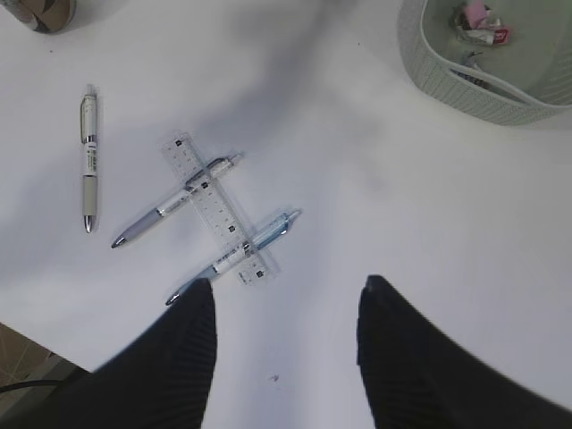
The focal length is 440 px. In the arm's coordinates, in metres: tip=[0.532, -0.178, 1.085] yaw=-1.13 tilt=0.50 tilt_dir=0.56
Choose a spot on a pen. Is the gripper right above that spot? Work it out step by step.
Pen: pixel (281, 225)
Spot straight below the gripper: (297, 245)
Gap right in the picture ≈ -0.016 m
Gap up in the picture ≈ 0.018 m
Picture right, in the arm's axes = (cos(yaw), sin(yaw)) = (cos(-1.13), sin(-1.13)) = (0.427, -0.904)
Picture up, in the arm's axes = (-sin(yaw), cos(yaw)) = (0.904, 0.427)
Move = gap right * picture right + gap up * picture up = -0.016 * (0.427, -0.904) + 0.018 * (0.904, 0.427) = (0.009, 0.022) m
New position = tip + move = (0.532, -0.178) + (0.009, 0.022) = (0.541, -0.156) m
Length of the move = sqrt(0.009^2 + 0.022^2) = 0.024 m
Lined up (within 0.02 m)? 0.024 >= 0.02, so no
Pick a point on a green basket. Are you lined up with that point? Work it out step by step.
Green basket: pixel (527, 76)
Spot straight below the gripper: (297, 245)
Gap right in the picture ≈ 0.227 m
Gap up in the picture ≈ 0.165 m
Picture right, in the arm's axes = (cos(yaw), sin(yaw)) = (cos(-1.13), sin(-1.13)) = (0.427, -0.904)
Picture up, in the arm's axes = (-sin(yaw), cos(yaw)) = (0.904, 0.427)
Move = gap right * picture right + gap up * picture up = 0.227 * (0.427, -0.904) + 0.165 * (0.904, 0.427) = (0.246, -0.135) m
New position = tip + move = (0.532, -0.178) + (0.246, -0.135) = (0.778, -0.313) m
Length of the move = sqrt(0.246^2 + (-0.135)^2) = 0.281 m
Lined up (within 0.02 m)? 0.281 >= 0.02, so no
